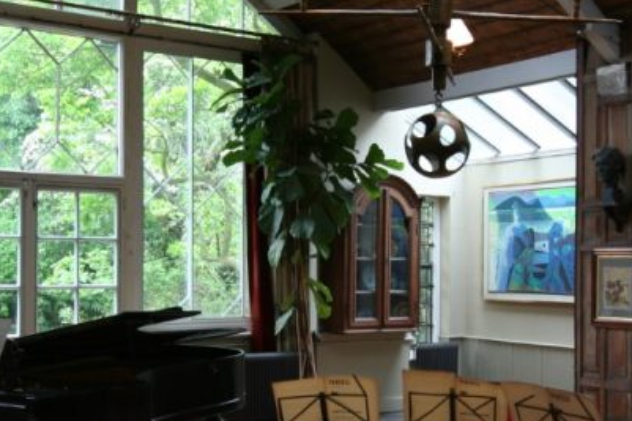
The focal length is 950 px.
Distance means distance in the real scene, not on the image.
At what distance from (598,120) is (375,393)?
3.34 metres

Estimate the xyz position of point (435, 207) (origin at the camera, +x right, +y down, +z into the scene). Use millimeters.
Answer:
(1312, -30, 10356)

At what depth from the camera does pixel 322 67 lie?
30.8ft

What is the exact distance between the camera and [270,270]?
8.91 m

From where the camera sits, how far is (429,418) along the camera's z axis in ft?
15.5

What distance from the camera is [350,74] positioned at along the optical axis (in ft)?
31.5

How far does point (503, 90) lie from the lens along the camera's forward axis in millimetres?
8582

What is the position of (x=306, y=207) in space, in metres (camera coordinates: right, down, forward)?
(-0.08, -0.02, 8.35)

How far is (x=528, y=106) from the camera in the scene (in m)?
9.40

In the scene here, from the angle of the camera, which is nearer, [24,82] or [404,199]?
[24,82]

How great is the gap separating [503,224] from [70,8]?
4.84 metres

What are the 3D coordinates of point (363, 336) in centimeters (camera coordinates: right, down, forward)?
(46, 123, 917)

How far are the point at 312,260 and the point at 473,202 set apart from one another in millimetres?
2234

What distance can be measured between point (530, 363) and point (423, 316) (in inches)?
51.1

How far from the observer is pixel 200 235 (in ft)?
28.8

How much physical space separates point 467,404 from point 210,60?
5.20 metres

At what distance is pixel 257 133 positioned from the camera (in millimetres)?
8415

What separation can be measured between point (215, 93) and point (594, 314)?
406cm

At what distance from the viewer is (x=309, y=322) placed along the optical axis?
29.5 ft
